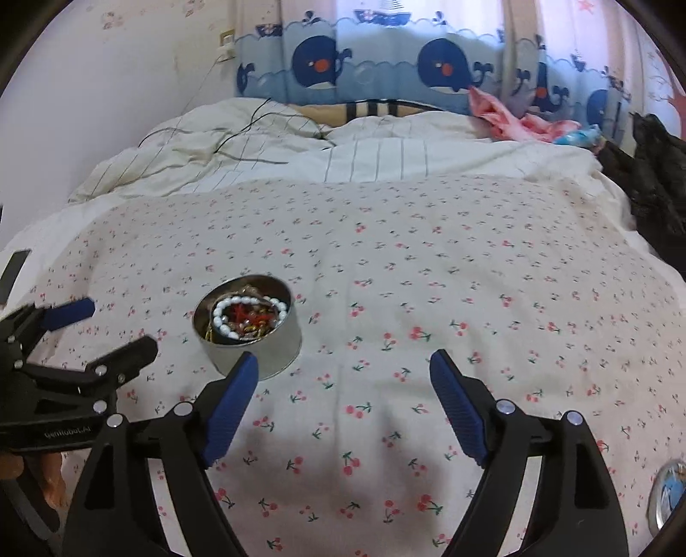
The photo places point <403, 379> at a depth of 7.6 inches.
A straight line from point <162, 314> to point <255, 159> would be 21.4 inches long.
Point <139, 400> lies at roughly 7.4 inches from the camera.
